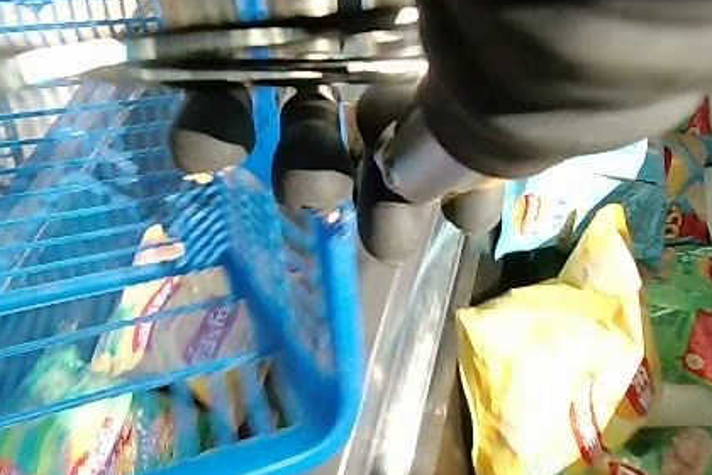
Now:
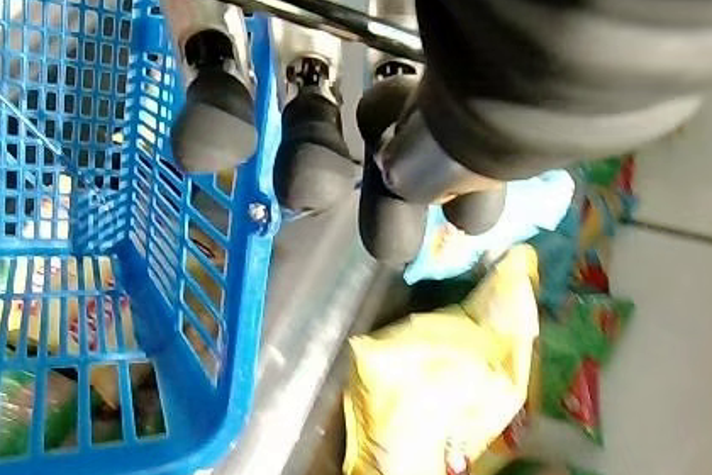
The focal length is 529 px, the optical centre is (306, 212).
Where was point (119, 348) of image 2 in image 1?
[240, 351]
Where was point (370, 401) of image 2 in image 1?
[485, 373]
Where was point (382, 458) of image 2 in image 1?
[508, 434]
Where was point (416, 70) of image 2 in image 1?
out of view
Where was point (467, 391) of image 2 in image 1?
[582, 354]
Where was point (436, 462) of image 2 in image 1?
[565, 431]
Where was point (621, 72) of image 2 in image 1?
on the gripper
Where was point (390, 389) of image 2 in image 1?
[502, 361]
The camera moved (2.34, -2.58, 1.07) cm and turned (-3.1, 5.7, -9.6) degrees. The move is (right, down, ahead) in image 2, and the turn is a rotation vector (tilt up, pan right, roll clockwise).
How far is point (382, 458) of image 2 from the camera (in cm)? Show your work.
Match in image 1: (508, 434)
Lens distortion: small
With the camera's turn undone = (508, 434) rotated by (3.1, -5.7, 9.6) degrees = (411, 420)
Parallax in y = 420 - 458 = -38 px
Pixels from centre = 420 - 212 = 208 px
Depth = (focal length × move down - pixels from centre × move ahead) / parallax = (529 × (-2.58) - 208 × 1.07) / (-38) = (-1364.82 - 222.56) / (-38) = -1587.38 / (-38) = 41.8 cm
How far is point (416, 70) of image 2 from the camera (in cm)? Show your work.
Match in image 1: out of view, so can't triangulate
Depth ≈ 12.5 cm
